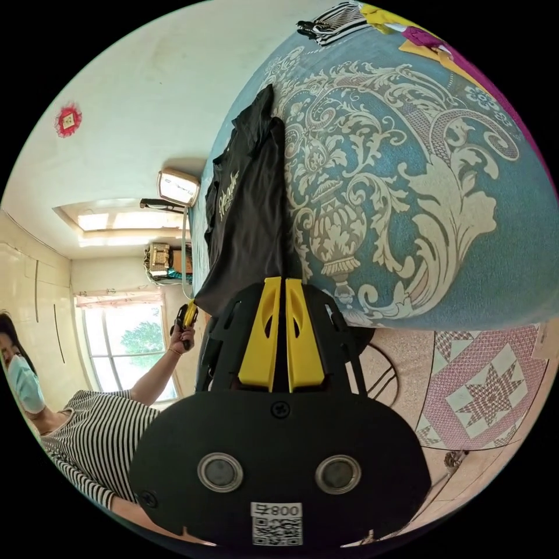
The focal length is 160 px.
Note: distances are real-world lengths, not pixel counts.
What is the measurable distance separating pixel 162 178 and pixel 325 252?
1.375 metres

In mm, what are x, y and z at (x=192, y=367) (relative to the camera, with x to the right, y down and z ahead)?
(-1864, 1730, 2843)

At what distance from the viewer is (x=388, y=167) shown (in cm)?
9.6

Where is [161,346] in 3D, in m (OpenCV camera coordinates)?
(-2.495, 1.289, 2.697)

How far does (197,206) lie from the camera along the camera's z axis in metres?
1.073

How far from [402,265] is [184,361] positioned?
3.754 meters

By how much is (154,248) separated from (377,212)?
287.1 cm

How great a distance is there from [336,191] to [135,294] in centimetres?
359.0

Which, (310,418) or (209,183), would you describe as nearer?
(310,418)

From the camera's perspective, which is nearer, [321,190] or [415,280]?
[415,280]

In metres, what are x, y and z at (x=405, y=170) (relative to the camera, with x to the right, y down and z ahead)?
(0.095, -0.087, 0.085)

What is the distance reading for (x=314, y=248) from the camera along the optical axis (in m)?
0.174

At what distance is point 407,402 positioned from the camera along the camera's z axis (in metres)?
0.438

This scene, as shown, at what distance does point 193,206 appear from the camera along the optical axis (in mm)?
1234

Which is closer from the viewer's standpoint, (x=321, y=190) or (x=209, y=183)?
(x=321, y=190)

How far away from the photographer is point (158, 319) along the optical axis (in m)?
2.670

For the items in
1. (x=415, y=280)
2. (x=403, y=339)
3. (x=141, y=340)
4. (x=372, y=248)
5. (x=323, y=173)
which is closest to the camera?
(x=415, y=280)

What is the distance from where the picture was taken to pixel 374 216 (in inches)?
4.52

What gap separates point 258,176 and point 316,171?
0.496ft

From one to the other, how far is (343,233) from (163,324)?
3543 millimetres

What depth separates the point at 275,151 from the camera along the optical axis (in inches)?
8.88

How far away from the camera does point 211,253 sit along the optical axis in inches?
24.01

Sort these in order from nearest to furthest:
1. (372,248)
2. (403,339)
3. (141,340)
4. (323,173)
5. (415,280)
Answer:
(415,280), (372,248), (323,173), (403,339), (141,340)
